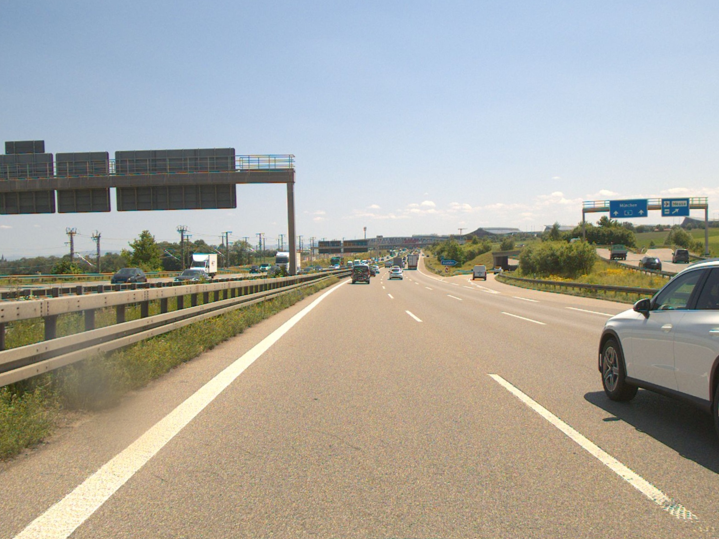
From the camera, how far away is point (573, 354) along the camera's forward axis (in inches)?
554

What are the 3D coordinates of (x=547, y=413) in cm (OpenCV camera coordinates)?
(206, 151, 808)

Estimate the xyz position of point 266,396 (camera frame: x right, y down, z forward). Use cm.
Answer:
(-115, 150, 916)

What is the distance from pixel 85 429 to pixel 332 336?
34.9 ft

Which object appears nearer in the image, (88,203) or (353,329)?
(353,329)

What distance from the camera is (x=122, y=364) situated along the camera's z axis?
9153 mm

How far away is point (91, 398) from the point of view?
7848 mm

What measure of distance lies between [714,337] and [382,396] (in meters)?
3.95

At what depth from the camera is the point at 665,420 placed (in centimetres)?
750

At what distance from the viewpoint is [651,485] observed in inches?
214

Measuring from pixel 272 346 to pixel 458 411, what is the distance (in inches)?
283

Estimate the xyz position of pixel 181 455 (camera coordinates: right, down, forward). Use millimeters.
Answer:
(-1481, 1476, 6164)

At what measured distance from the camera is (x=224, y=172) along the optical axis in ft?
177

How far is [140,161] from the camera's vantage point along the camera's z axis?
5390cm

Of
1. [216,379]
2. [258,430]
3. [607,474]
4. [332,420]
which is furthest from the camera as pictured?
[216,379]

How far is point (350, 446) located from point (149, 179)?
50.6m

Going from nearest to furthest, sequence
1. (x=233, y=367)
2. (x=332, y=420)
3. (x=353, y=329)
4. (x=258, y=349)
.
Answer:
(x=332, y=420)
(x=233, y=367)
(x=258, y=349)
(x=353, y=329)

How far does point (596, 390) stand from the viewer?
9.73 metres

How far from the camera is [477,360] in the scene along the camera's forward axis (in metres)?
13.0

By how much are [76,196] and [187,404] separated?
169ft

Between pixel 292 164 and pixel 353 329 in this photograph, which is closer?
pixel 353 329

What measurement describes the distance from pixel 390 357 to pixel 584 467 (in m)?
7.45

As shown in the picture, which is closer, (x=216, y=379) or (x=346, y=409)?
(x=346, y=409)
